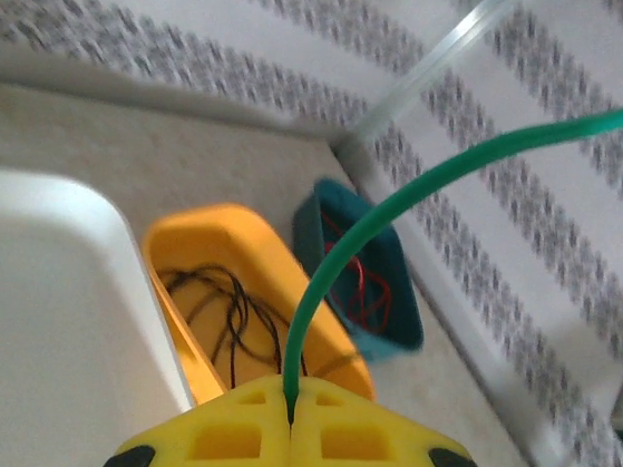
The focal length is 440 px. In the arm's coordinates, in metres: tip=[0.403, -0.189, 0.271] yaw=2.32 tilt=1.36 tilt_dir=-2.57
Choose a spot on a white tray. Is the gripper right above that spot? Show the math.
White tray: pixel (27, 304)
Where the gripper would land: below the picture
Gap right in the picture: about -0.049 m
Gap up in the picture: about 0.155 m
Picture right, in the arm's axes = (cos(yaw), sin(yaw)) = (cos(2.32), sin(2.32)) = (-0.681, 0.732)
Picture up, in the arm's axes = (-sin(yaw), cos(yaw)) = (-0.732, -0.681)
Move = gap right * picture right + gap up * picture up = -0.049 * (-0.681, 0.732) + 0.155 * (-0.732, -0.681) = (-0.080, -0.141) m
Target = tip + move = (0.403, -0.189) + (-0.080, -0.141) = (0.323, -0.330) m
Length of the move = sqrt((-0.080)^2 + (-0.141)^2) = 0.162 m
Lined up (within 0.02 m)? 0.162 >= 0.02, so no
